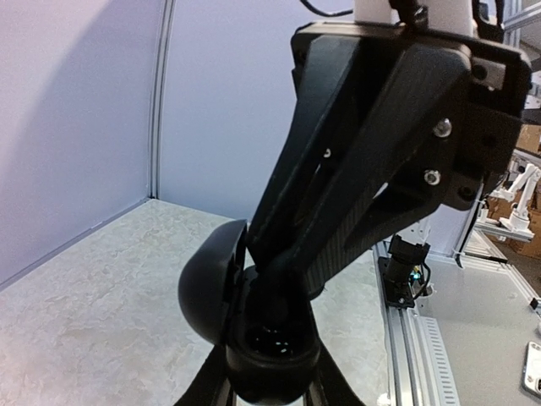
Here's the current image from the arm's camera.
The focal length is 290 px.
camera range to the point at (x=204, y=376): 7 centimetres
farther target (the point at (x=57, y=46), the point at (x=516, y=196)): the point at (x=516, y=196)
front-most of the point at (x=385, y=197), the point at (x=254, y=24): the point at (x=385, y=197)
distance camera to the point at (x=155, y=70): 80 centimetres
